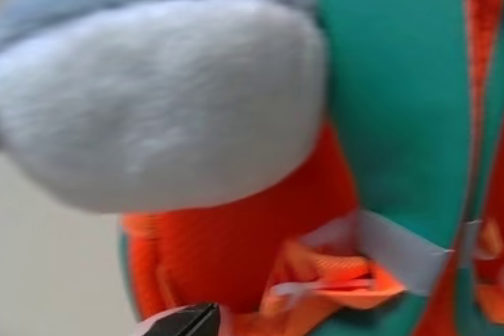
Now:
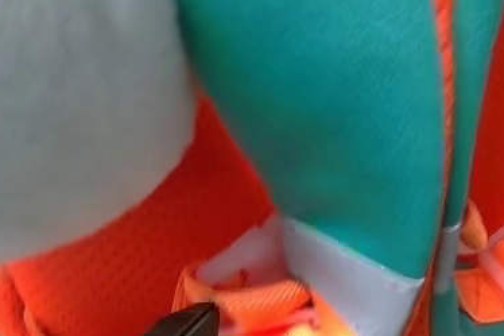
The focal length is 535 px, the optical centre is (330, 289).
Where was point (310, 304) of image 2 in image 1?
[368, 275]
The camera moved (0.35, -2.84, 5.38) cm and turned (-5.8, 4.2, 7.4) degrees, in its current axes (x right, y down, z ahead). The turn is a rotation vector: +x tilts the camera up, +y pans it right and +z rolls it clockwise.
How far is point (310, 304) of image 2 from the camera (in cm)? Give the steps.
Same point in image 1: (368, 275)
Lens distortion: small
Without the rotation = (368, 275) rotated by (5.8, -4.2, -7.4) degrees = (323, 218)
Shift in y = 218 - 304 = -86 px
Pixels from centre = 218 - 289 = -71 px
Depth = (focal length * move down - pixels from centre * move ahead) / shift = (535 * (-2.84) - (-71) * 5.38) / (-86) = (-1519.4 - (-381.98)) / (-86) = -1137.42 / (-86) = 13.2 cm
